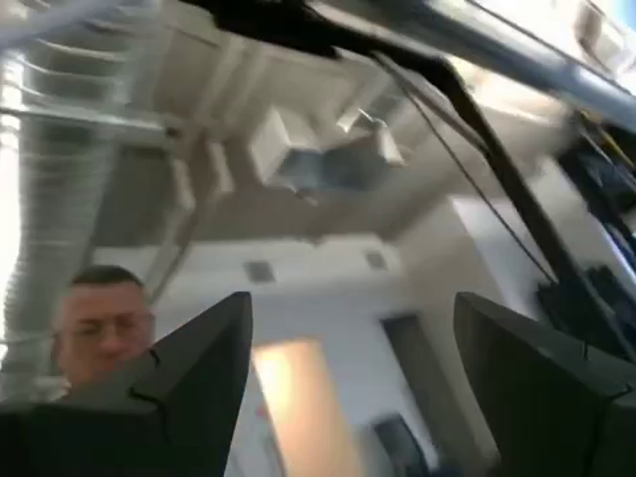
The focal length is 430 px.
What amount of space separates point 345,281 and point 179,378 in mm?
4322

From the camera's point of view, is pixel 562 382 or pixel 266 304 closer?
pixel 562 382

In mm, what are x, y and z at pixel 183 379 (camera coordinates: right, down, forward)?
(-20, 21, 64)

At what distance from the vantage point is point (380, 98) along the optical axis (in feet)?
9.78

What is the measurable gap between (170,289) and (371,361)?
1908mm

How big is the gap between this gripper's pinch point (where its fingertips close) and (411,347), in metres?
4.40

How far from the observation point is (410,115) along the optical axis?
3265 mm

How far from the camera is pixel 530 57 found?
6.266ft

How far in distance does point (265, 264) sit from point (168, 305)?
0.96 metres

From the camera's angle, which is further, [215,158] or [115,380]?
[215,158]

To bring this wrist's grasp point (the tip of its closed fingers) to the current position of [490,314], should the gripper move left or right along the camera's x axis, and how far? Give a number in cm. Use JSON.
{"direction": "right", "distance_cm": 2.4}

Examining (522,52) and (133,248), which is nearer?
(522,52)

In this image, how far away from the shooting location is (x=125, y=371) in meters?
0.07

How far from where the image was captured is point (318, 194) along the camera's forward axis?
3409 mm

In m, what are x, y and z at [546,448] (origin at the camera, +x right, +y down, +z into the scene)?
(0.039, 0.035, 0.072)

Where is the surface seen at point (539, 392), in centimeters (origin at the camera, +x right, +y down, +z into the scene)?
(3.8, 2.7, 7.3)

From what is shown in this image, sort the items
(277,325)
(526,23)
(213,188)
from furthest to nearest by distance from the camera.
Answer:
(277,325)
(213,188)
(526,23)

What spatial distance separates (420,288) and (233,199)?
226.0 cm

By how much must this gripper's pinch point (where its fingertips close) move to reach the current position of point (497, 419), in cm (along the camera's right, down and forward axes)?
(2.5, 1.9, -2.2)

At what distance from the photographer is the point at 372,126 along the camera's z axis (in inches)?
124.96

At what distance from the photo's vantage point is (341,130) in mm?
3036

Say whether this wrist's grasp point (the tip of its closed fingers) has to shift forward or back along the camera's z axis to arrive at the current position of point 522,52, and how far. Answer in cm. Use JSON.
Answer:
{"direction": "forward", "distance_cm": 177.3}

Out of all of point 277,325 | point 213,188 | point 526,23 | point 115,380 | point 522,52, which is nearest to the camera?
point 115,380

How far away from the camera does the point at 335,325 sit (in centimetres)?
404.5

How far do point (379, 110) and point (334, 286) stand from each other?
184.4cm

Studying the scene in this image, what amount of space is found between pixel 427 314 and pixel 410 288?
1.138 ft

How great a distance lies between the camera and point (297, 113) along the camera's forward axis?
9.226 ft
